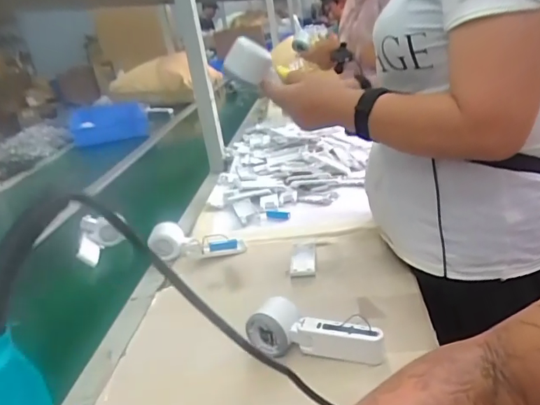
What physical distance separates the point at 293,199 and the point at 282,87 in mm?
393

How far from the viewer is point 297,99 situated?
24.94 inches

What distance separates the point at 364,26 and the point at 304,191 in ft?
2.858

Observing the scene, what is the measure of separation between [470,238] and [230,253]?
0.392m

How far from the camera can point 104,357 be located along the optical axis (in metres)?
0.633

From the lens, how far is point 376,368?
543mm

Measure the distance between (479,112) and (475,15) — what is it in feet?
0.328

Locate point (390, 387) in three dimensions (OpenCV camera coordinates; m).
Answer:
(0.085, 0.130, 0.336)

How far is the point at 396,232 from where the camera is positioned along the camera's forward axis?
0.687 m

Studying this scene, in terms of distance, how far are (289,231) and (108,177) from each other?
4.221 feet

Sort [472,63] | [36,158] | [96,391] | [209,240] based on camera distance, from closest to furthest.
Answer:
[472,63] → [96,391] → [209,240] → [36,158]

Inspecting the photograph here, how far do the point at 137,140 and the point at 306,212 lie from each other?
119.1 centimetres

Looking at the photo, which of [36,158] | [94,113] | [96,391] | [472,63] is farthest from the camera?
[94,113]

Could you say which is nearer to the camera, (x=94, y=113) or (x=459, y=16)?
(x=459, y=16)

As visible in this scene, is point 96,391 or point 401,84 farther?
point 401,84

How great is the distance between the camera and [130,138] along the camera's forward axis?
190.4cm

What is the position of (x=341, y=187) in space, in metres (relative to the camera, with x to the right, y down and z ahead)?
(0.153, -0.031, 1.021)

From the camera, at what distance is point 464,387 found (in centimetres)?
33.1

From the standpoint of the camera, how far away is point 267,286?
2.432 feet

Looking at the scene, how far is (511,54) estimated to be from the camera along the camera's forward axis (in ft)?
1.550

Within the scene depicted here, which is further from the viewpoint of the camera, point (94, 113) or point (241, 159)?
point (94, 113)

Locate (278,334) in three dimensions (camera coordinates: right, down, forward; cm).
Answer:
(1.1, 15.8, 58.2)

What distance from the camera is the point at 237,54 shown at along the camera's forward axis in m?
0.618
